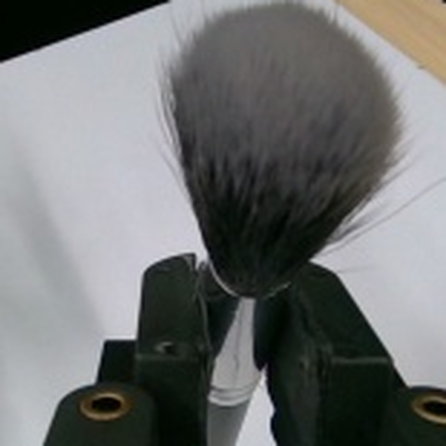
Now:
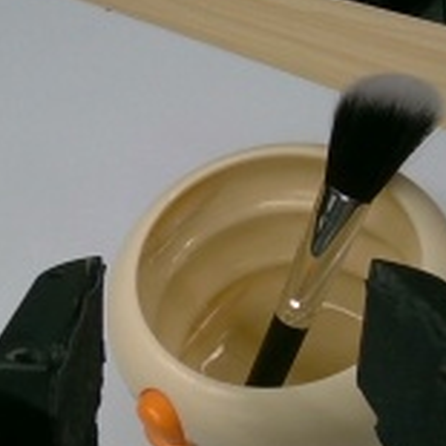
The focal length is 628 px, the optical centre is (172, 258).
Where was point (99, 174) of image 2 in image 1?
[386, 222]
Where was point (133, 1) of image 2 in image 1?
[436, 61]
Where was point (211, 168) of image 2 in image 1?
out of view
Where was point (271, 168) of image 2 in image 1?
out of view
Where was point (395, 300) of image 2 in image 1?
on the gripper
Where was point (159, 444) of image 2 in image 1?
out of view
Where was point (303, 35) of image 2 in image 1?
out of view
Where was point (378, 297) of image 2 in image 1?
on the gripper
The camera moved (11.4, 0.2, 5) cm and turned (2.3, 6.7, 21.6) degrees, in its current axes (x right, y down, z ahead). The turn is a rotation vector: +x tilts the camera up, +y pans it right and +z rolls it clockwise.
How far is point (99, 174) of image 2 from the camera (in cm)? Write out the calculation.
Same point in image 1: (386, 222)
Lens distortion: small
Without the rotation = (386, 222) rotated by (-2.3, -6.7, -21.6) degrees = (285, 187)
Parallax in x = 285 - 99 = 186 px
Pixels from centre = 285 - 172 = 113 px
Depth = (focal length * move right - pixels from centre * move ahead) / parallax = (628 * 11.4 - 113 * 5) / 186 = (7159.2 - 565) / 186 = 6594.2 / 186 = 35.5 cm
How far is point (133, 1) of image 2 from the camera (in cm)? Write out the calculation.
Same point in image 1: (436, 61)
Lens distortion: small
Without the rotation = (436, 61) rotated by (-2.3, -6.7, -21.6) degrees = (271, 28)
Parallax in x = 271 - 133 = 138 px
Pixels from centre = 271 - 172 = 99 px
Depth = (focal length * move right - pixels from centre * move ahead) / parallax = (628 * 11.4 - 99 * 5) / 138 = (7159.2 - 495) / 138 = 6664.2 / 138 = 48.3 cm
